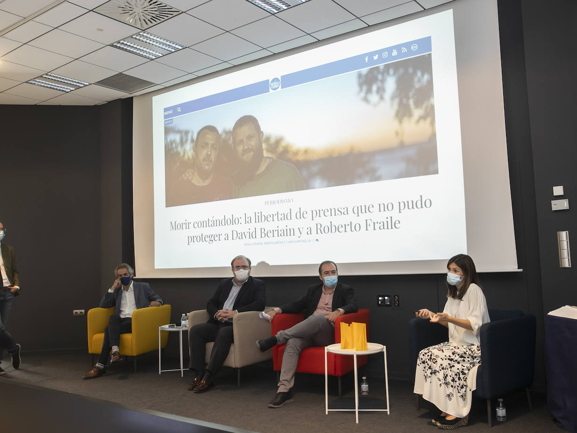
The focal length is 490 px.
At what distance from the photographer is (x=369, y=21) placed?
15.1 ft

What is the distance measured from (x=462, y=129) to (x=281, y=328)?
2.32m

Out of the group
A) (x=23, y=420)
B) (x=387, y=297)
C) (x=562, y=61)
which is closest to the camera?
(x=23, y=420)

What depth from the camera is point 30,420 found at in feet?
6.47

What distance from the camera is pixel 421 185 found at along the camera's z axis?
428 centimetres

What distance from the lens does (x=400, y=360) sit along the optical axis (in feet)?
14.4

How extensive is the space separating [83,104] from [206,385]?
455cm

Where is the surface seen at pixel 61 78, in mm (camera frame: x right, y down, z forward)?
(-2738, -1666, 5926)

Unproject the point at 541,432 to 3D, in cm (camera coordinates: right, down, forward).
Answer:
(152, 130, 293)

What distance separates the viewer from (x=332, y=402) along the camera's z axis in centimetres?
376

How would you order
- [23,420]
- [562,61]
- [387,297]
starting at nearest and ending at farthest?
[23,420], [562,61], [387,297]

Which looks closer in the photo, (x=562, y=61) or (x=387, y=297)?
(x=562, y=61)

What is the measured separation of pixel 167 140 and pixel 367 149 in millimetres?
2745

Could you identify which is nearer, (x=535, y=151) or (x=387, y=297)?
(x=535, y=151)

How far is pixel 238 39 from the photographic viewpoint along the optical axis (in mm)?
4971

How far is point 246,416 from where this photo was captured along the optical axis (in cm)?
348

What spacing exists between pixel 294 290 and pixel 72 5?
11.0ft

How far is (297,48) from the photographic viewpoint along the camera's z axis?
5167 millimetres

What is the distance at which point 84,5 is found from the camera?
4274mm

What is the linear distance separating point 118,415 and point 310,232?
11.3 ft

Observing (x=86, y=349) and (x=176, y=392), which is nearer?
(x=176, y=392)

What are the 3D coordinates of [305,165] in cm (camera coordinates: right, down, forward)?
(18, -52, 498)

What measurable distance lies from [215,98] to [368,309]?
303cm
